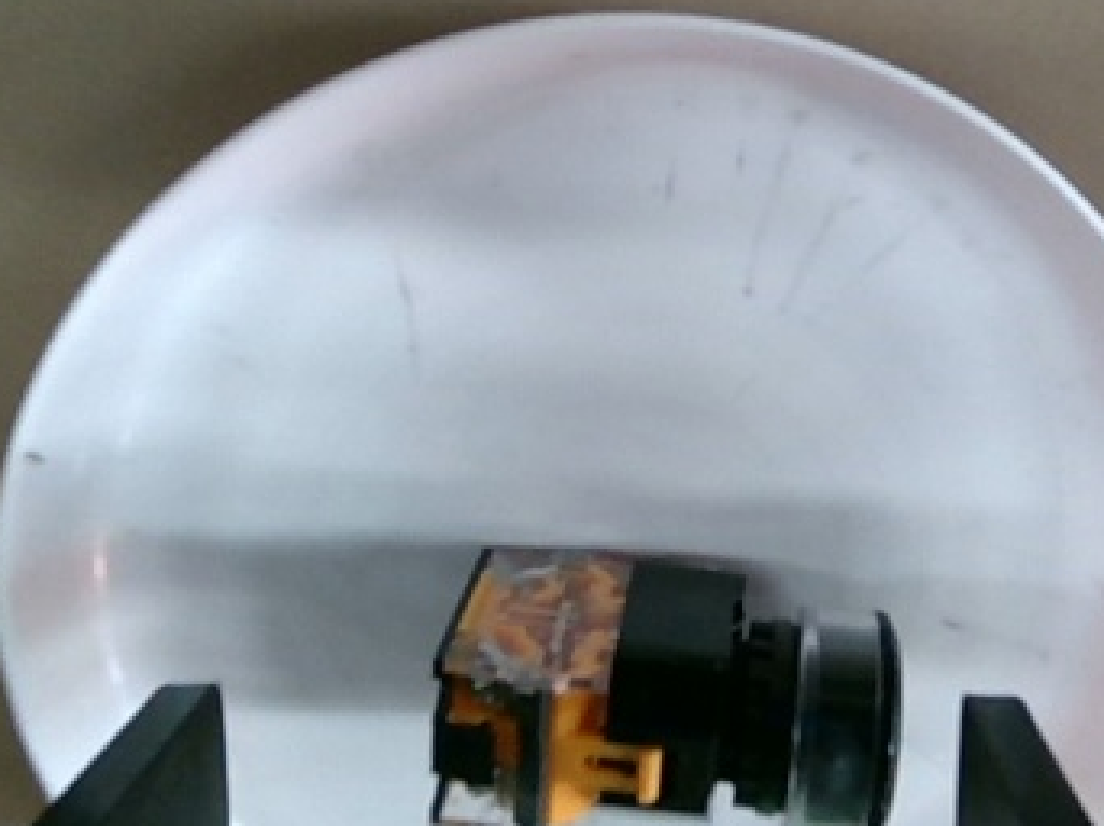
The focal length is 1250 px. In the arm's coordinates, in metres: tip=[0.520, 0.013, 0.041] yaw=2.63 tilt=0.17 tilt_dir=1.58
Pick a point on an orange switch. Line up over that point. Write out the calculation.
Orange switch: at (653, 698)
Where the gripper would land: (600, 668)
Error right in the picture ≈ 0.007 m
Error up in the picture ≈ -0.004 m
Picture right, in the arm's axes = (cos(yaw), sin(yaw)) = (cos(2.63), sin(2.63)) = (-0.872, 0.490)
Picture up, in the arm's axes = (-sin(yaw), cos(yaw)) = (-0.490, -0.872)
Move = error right * picture right + error up * picture up = 0.007 * (-0.872, 0.490) + (-0.004) * (-0.490, -0.872) = (-0.004, 0.007) m
Target = tip + move = (0.520, 0.013) + (-0.004, 0.007) = (0.516, 0.020) m
Length of the move = sqrt((-0.004)^2 + 0.007^2) = 0.008 m
Lined up before moving (within 0.02 m)? 0.008 < 0.02, so yes
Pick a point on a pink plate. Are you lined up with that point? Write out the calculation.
Pink plate: at (614, 233)
Where the gripper would land: (600, 668)
Error right in the picture ≈ 0.005 m
Error up in the picture ≈ 0.057 m
Picture right, in the arm's axes = (cos(yaw), sin(yaw)) = (cos(2.63), sin(2.63)) = (-0.872, 0.490)
Picture up, in the arm's axes = (-sin(yaw), cos(yaw)) = (-0.490, -0.872)
Move = error right * picture right + error up * picture up = 0.005 * (-0.872, 0.490) + 0.057 * (-0.490, -0.872) = (-0.032, -0.047) m
Target = tip + move = (0.520, 0.013) + (-0.032, -0.047) = (0.488, -0.034) m
Length of the move = sqrt((-0.032)^2 + (-0.047)^2) = 0.057 m
Lined up (within 0.02 m)? 0.057 >= 0.02, so no
